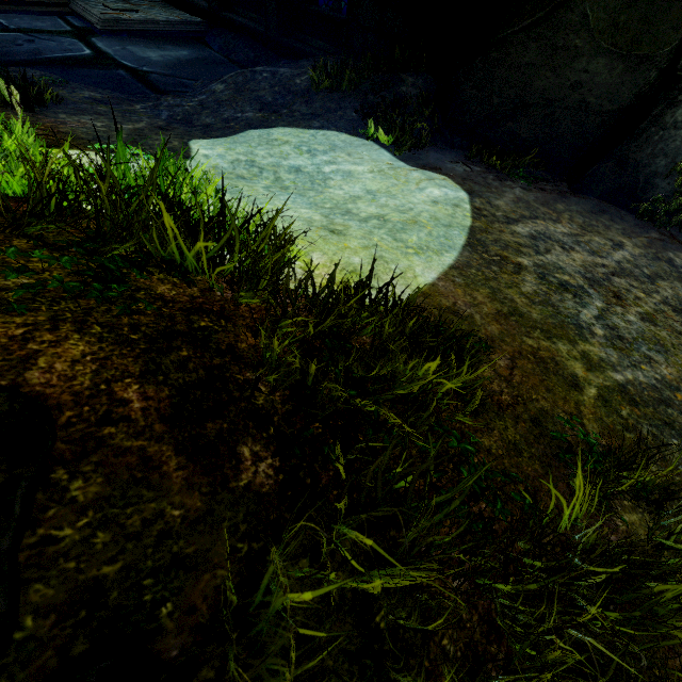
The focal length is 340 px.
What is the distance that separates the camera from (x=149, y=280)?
1.54 m

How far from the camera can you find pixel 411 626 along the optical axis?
993 mm

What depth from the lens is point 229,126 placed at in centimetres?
598

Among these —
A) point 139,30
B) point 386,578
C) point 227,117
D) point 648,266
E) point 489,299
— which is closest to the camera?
point 386,578

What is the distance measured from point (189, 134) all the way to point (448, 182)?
4115 mm

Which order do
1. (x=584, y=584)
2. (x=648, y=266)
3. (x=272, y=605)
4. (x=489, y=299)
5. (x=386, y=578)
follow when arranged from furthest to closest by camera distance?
(x=648, y=266)
(x=489, y=299)
(x=584, y=584)
(x=386, y=578)
(x=272, y=605)

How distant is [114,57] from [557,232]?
435 inches

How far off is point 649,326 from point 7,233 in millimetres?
4709

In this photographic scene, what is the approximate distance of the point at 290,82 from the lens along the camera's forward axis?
6.90 metres

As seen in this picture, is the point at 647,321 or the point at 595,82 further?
the point at 595,82

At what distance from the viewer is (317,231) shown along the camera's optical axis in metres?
3.17

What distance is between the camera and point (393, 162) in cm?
537

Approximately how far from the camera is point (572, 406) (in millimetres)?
2178

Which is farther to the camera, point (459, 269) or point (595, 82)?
point (595, 82)

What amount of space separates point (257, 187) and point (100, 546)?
4320 mm

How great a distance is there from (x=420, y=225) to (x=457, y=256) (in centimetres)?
66

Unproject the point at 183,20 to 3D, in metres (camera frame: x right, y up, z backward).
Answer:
(-4.97, 10.12, -10.78)

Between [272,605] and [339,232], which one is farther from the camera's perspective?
[339,232]

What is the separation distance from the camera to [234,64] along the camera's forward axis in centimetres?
946

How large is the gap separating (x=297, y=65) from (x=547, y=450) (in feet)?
29.2

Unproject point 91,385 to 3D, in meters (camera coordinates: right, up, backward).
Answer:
(-0.75, -0.13, -1.02)

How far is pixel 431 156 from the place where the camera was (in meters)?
5.73

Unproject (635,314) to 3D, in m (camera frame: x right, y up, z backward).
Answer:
(2.88, 0.26, -3.34)
